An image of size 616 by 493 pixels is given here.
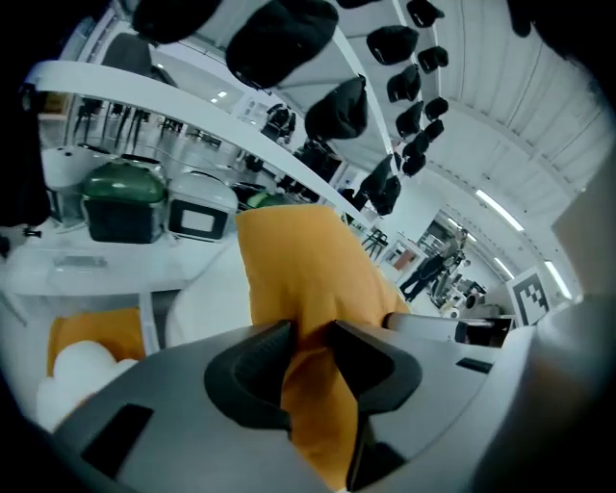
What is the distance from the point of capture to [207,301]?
0.321 meters

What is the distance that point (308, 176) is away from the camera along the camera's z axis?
0.461 meters

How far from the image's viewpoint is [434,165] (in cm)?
268.2

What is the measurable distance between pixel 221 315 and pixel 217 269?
0.136m

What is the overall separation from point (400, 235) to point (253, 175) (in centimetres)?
290.8

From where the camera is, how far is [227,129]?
0.232 meters

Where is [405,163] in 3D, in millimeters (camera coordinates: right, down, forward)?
(790, -712, 980)

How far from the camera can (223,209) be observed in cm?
53.0

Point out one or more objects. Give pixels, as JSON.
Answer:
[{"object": "orange pillow", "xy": [299, 260]}]

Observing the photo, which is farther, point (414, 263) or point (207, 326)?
point (414, 263)

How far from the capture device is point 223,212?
536 millimetres

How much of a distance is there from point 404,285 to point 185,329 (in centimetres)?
268.9

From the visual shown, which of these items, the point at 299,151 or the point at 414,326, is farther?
the point at 299,151

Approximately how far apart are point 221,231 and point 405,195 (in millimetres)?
5123

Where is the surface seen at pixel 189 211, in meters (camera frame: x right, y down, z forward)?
(-0.465, -0.144, 0.455)

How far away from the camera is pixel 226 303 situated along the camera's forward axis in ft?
1.160

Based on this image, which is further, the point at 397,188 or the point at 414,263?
the point at 414,263

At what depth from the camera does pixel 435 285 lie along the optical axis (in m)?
1.865
